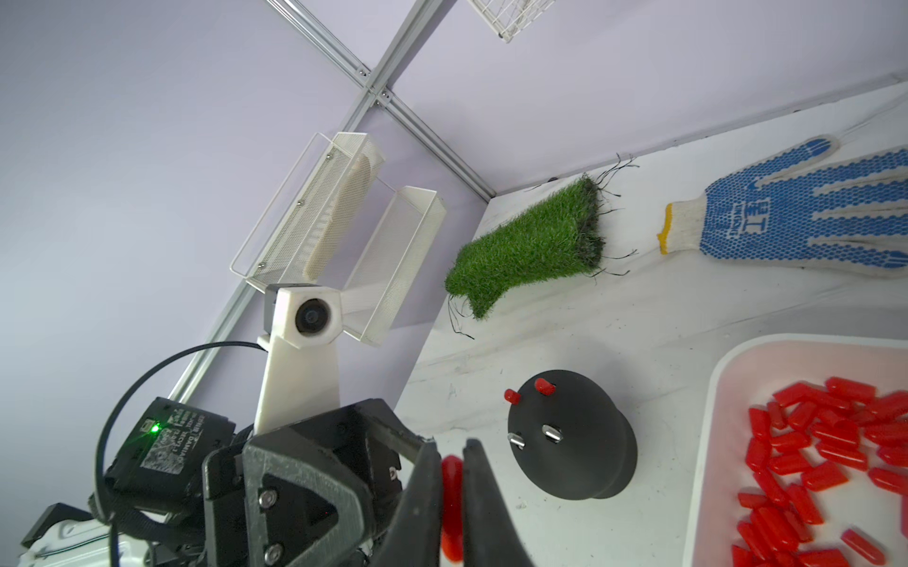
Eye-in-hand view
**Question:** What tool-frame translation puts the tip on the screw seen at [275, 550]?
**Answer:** 7.8 centimetres to the left, 7.7 centimetres down, 1.3 centimetres forward.

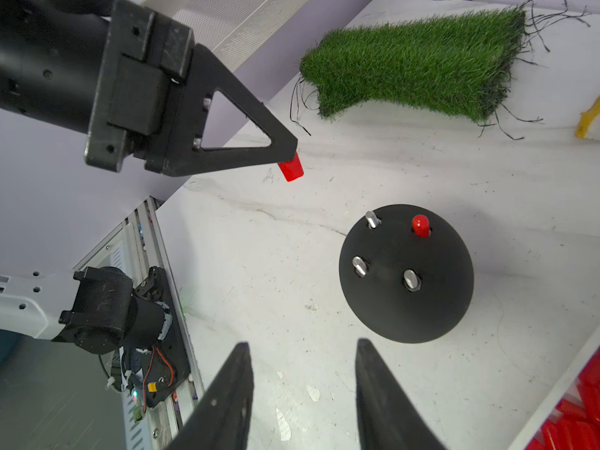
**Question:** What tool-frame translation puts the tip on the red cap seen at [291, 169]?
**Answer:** 0.7 centimetres to the left, 1.9 centimetres up, 11.7 centimetres forward.

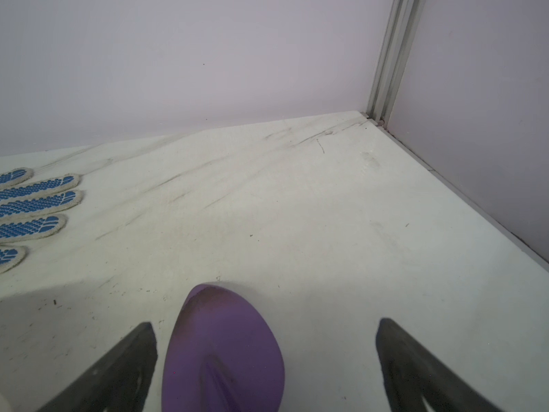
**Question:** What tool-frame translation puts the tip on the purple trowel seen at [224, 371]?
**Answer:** 2.1 centimetres to the left, 3.9 centimetres down, 0.8 centimetres forward.

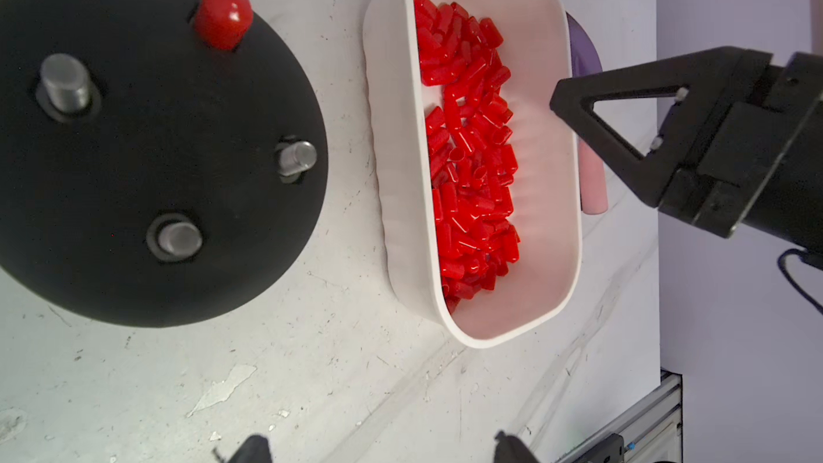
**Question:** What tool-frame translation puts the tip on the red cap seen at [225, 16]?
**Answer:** 4.2 centimetres to the left, 9.0 centimetres up, 5.0 centimetres forward.

